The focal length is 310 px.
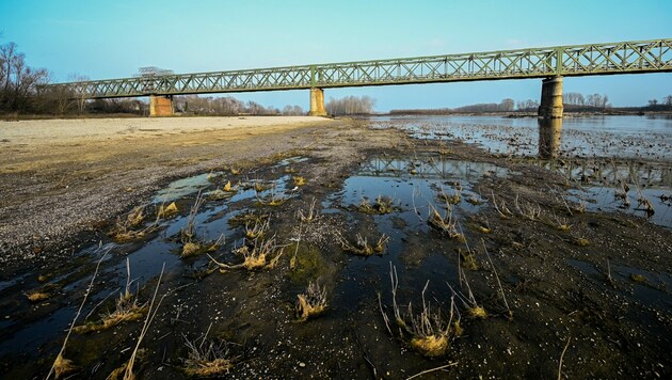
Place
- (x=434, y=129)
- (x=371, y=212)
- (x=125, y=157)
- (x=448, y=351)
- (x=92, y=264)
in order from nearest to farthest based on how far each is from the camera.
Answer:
(x=448, y=351)
(x=92, y=264)
(x=371, y=212)
(x=125, y=157)
(x=434, y=129)

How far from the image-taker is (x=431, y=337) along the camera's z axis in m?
2.93

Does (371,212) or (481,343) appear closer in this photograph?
(481,343)

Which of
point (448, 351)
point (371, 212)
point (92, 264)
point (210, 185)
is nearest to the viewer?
point (448, 351)

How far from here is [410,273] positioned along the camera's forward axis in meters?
4.48

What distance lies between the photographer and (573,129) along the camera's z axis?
1246 inches

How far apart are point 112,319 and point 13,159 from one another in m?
14.5

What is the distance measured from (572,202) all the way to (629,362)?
553cm

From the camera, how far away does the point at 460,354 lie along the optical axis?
9.61 ft

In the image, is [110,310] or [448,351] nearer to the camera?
[448,351]

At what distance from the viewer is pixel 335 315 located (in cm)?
357

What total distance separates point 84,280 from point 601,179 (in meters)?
12.9

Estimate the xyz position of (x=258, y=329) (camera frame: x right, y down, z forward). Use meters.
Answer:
(-0.82, 1.48, 3.32)

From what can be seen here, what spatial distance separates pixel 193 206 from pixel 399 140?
1794 cm

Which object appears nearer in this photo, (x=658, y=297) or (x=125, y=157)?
(x=658, y=297)

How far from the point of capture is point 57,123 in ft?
88.7

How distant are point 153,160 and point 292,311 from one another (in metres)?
12.6

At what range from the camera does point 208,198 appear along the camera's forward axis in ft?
26.9

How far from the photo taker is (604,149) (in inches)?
643

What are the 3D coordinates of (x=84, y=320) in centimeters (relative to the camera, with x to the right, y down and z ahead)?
(-277, 144, 344)

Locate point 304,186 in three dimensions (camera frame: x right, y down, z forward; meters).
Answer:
(-0.95, -0.11, 9.42)

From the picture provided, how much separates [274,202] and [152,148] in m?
12.9

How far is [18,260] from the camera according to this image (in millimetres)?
4699
